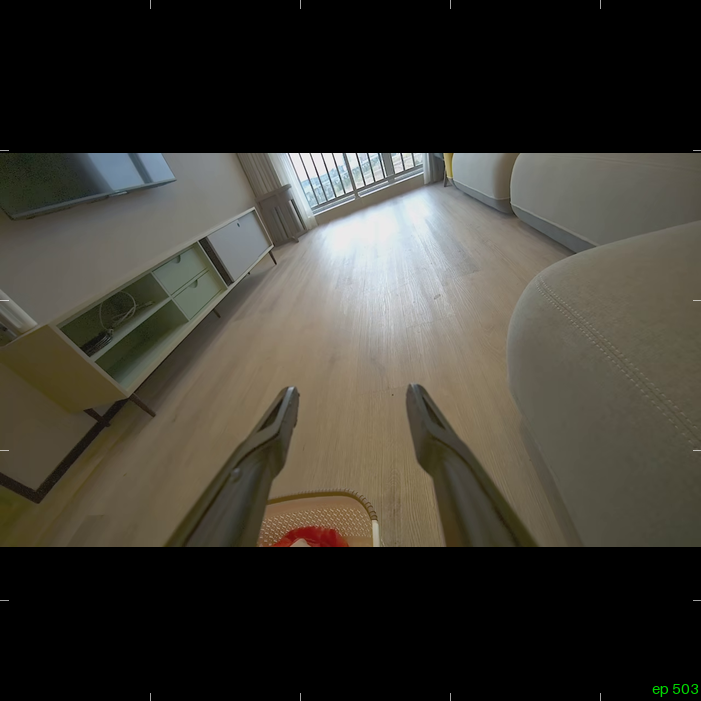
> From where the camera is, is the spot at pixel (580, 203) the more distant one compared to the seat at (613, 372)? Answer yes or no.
Yes
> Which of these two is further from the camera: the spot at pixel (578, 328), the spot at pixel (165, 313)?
The spot at pixel (165, 313)
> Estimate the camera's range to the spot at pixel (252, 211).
2.339 m
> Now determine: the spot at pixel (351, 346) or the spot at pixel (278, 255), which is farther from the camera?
The spot at pixel (278, 255)
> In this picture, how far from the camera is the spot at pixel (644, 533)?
0.203 m
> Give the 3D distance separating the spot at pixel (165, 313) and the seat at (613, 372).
1.750 m
